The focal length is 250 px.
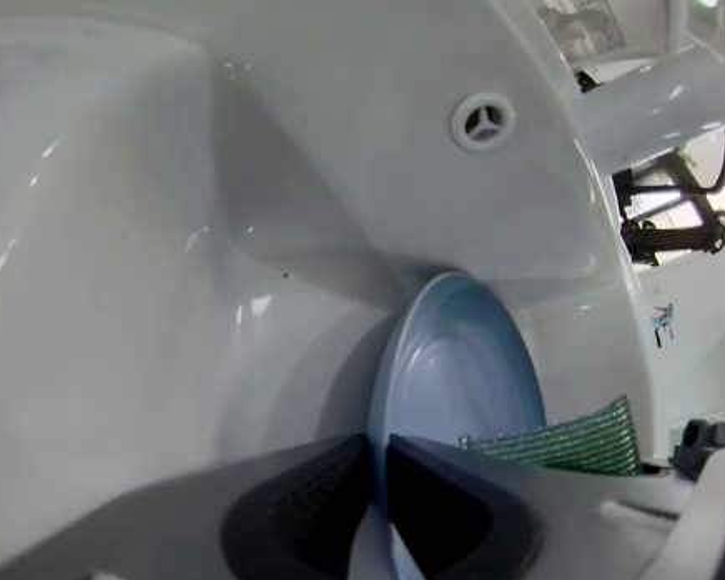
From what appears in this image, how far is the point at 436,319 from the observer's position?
15.2 cm

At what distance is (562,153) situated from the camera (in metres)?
0.094

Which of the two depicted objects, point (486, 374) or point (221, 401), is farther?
point (486, 374)

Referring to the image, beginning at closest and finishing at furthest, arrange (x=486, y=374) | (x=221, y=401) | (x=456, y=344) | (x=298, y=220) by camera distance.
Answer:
(x=221, y=401) → (x=298, y=220) → (x=456, y=344) → (x=486, y=374)

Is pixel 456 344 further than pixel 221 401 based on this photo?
Yes

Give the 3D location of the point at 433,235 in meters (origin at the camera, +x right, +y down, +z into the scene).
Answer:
(0.039, -0.031, 0.136)

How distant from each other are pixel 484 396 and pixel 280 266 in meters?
0.185

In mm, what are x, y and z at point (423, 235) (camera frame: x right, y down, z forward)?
(33, -31, 135)

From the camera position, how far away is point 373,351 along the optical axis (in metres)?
0.147

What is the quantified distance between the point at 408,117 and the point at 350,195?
0.040 meters

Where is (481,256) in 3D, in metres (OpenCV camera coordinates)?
(0.080, -0.023, 0.159)

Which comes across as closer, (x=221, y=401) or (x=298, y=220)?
(x=221, y=401)

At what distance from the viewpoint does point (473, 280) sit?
0.163 metres

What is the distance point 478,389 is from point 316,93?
0.683 ft

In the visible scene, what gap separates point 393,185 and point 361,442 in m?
0.111

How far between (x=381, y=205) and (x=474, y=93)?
0.196ft

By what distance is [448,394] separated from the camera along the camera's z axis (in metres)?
0.152

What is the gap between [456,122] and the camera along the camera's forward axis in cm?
8.3

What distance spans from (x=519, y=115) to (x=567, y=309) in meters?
0.259

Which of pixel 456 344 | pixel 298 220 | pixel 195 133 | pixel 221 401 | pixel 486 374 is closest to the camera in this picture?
pixel 195 133

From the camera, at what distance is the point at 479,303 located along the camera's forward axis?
17.2cm

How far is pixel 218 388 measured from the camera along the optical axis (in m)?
0.087

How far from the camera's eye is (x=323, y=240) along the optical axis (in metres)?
0.120
